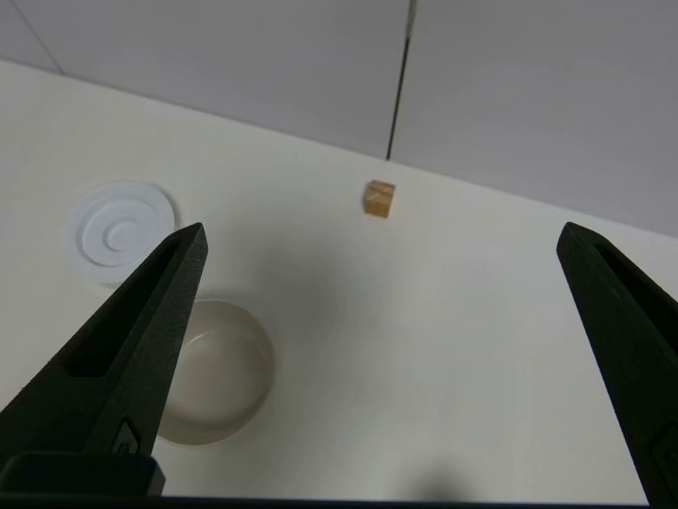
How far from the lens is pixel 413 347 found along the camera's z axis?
0.425 metres

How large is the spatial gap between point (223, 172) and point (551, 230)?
1.178 ft

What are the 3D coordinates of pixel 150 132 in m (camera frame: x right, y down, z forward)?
(-0.217, -0.140, 0.531)

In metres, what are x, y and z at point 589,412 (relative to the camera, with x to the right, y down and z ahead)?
(0.222, 0.140, 0.402)

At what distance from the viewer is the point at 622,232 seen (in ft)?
1.594

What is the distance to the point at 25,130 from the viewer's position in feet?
1.728

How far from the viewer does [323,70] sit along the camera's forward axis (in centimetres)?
42.2

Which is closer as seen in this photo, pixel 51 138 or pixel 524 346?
pixel 524 346

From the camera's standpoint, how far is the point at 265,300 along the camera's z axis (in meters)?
0.440

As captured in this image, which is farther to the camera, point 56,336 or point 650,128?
point 56,336

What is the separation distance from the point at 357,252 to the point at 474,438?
20.2 centimetres

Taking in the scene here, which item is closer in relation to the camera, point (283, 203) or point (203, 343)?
point (203, 343)

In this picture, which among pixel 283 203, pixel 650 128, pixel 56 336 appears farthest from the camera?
pixel 283 203

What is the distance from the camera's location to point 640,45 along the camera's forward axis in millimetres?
310

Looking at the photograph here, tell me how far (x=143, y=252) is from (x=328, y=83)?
0.237 meters

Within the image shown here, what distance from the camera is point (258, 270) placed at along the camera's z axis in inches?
17.93

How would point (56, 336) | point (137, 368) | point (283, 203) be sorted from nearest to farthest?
point (137, 368) < point (56, 336) < point (283, 203)

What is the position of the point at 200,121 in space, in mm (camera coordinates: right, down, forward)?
(-161, -155, 540)

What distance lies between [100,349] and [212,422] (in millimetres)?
324

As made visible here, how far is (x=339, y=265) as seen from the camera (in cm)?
46.2

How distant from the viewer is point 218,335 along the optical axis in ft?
1.360

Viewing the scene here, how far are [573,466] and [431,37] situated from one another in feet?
1.208

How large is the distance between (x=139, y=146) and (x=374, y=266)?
299 millimetres
